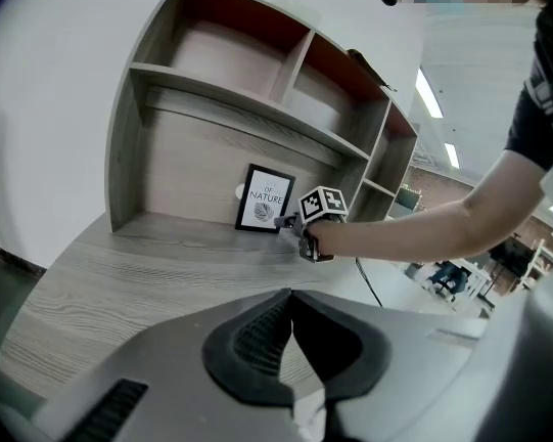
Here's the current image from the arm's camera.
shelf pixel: (224, 116)
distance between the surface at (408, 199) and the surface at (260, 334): 289.8 cm
